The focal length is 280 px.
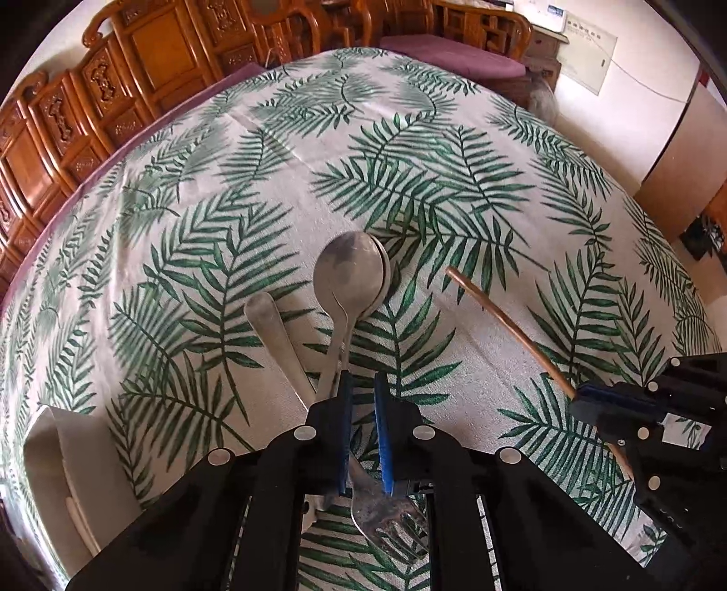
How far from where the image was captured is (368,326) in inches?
5.91

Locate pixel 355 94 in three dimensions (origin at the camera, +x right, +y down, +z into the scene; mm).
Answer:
(-10, -259, 264)

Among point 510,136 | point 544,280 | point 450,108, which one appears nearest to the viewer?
point 544,280

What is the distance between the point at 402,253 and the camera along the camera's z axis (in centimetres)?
16.7

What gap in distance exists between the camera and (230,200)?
0.199 metres

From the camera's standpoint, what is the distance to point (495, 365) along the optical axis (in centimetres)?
13.7

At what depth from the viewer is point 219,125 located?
0.266 meters

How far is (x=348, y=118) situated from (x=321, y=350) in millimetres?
236

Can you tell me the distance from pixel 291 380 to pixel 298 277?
0.062m

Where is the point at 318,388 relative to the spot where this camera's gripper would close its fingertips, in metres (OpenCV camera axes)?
(-0.022, 0.004, 0.004)

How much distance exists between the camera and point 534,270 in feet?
0.517

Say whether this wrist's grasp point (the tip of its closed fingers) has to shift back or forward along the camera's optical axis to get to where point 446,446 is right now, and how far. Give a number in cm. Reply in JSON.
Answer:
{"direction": "back", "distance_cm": 5.8}

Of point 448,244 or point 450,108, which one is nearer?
point 448,244

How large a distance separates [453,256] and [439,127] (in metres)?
0.158

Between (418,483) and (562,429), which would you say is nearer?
(418,483)

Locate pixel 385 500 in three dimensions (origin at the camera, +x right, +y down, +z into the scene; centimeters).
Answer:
(1.0, 8.3, 10.1)

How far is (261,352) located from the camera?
0.148 meters

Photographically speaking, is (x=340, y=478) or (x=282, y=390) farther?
(x=282, y=390)

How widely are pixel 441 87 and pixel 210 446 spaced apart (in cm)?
44.1

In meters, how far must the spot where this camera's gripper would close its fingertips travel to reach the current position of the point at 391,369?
0.018

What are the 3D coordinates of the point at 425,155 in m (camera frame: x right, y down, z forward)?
(0.053, -0.129, 0.205)

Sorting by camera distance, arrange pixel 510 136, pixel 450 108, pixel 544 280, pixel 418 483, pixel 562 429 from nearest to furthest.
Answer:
pixel 418 483
pixel 562 429
pixel 544 280
pixel 510 136
pixel 450 108

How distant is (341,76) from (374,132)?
19.2 cm

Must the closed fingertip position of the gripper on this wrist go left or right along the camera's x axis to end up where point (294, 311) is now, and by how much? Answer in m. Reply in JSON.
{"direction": "left", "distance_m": 0.039}

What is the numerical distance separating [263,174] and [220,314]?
0.424ft

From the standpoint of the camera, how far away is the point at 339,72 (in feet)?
1.020

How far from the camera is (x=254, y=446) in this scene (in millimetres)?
127
